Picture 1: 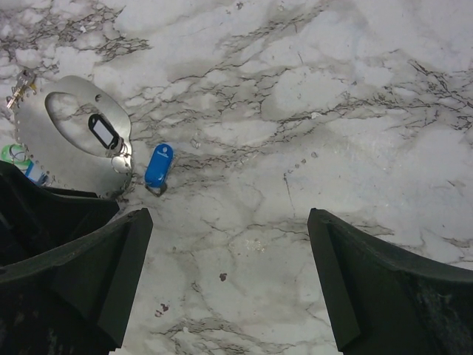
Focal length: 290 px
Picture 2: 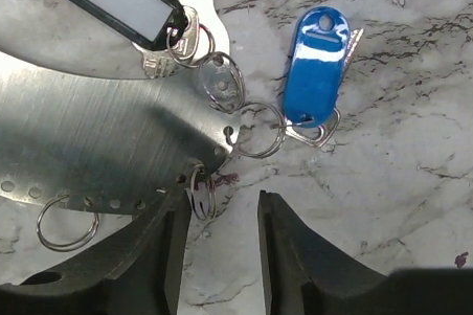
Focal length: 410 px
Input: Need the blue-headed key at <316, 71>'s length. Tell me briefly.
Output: close to 5 centimeters
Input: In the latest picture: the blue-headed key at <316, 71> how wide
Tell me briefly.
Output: About 2 centimeters.
